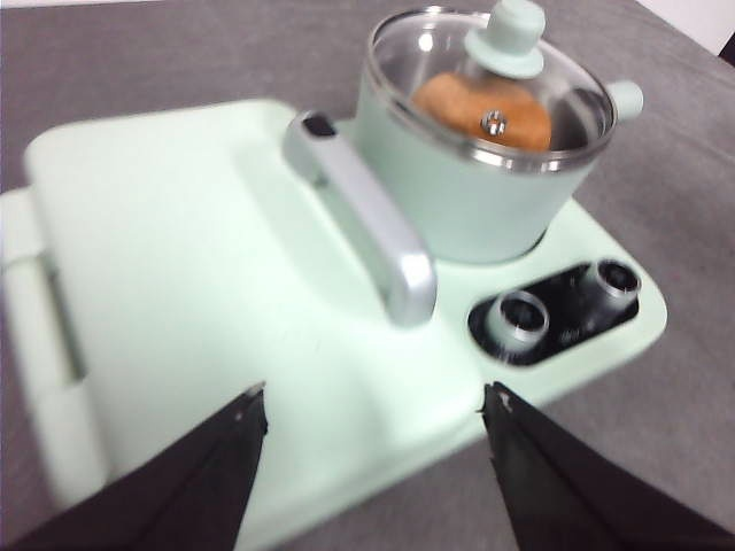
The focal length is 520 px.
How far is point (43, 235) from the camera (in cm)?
26.4
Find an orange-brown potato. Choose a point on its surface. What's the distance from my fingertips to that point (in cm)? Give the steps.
Where the fingertips would meet: at (380, 401), depth ≈ 12.3 cm
Orange-brown potato: at (481, 111), depth ≈ 31.0 cm
Ahead = object depth - fingertip depth = 31.0 - 12.3 = 18.7 cm
Right of the fingertips ≈ 6.2 cm
Down from the fingertips ≈ -12.7 cm
Distance = √(ahead² + right² + down²) = √(18.7² + 6.2² + (-12.7)²) = 23.4 cm
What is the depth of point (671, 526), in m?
0.07
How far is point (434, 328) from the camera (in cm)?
26.4
